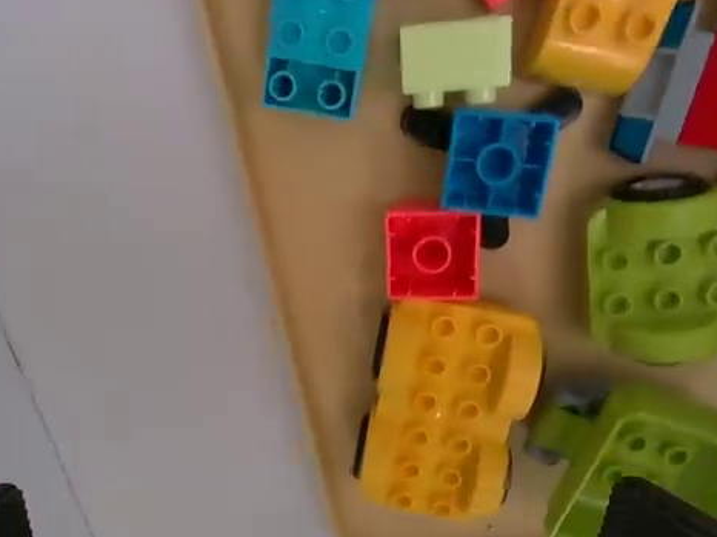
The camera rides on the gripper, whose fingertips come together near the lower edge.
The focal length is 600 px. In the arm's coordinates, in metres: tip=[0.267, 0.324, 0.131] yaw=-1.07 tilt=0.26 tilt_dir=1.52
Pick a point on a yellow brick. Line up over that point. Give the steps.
Yellow brick: pixel (616, 0)
Where the gripper would land: (398, 278)
Offset right in the picture ~ 0.061 m
Offset up in the picture ~ 0.090 m
Picture right, in the arm's axes = (cos(yaw), sin(yaw)) = (cos(-1.07), sin(-1.07)) = (0.480, -0.877)
Picture up, in the arm's axes = (-sin(yaw), cos(yaw)) = (0.877, 0.480)
Move = offset right * picture right + offset up * picture up = 0.061 * (0.480, -0.877) + 0.090 * (0.877, 0.480) = (0.108, -0.010) m
Goal = tip + move = (0.267, 0.324) + (0.108, -0.010) = (0.375, 0.314) m
Length of the move = sqrt(0.108**2 + (-0.010)**2) = 0.108 m
Lined up before the move (within 0.02 m)? 0.108 >= 0.02, so no
